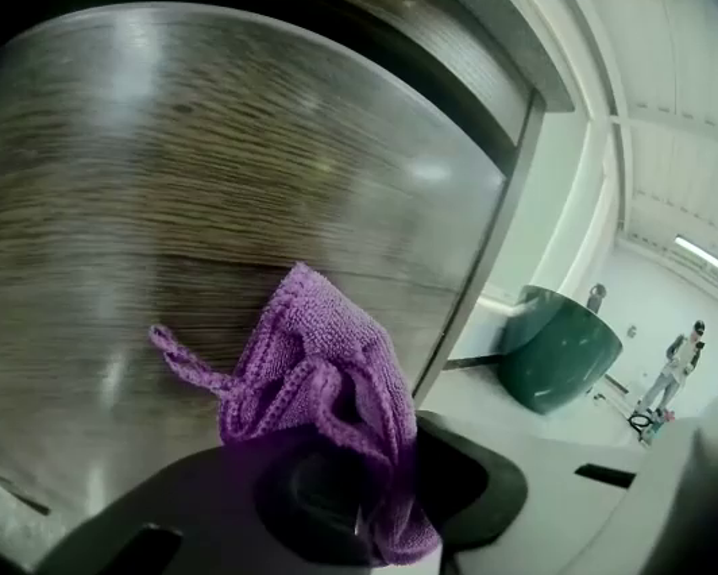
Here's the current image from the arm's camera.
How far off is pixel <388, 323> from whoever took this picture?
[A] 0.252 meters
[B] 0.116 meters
B
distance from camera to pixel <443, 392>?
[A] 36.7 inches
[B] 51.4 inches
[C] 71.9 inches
A
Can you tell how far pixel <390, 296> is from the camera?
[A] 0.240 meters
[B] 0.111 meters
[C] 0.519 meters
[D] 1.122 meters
B
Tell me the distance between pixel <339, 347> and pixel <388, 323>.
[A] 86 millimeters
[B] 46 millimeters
B
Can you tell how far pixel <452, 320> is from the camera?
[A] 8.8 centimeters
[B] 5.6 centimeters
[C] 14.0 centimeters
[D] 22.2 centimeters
C
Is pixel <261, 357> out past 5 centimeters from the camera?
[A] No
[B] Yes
B
